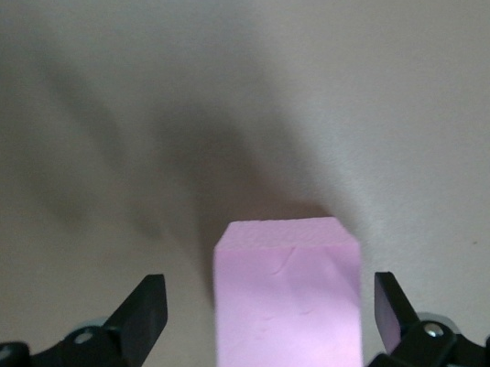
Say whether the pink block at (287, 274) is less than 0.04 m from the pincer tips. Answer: yes
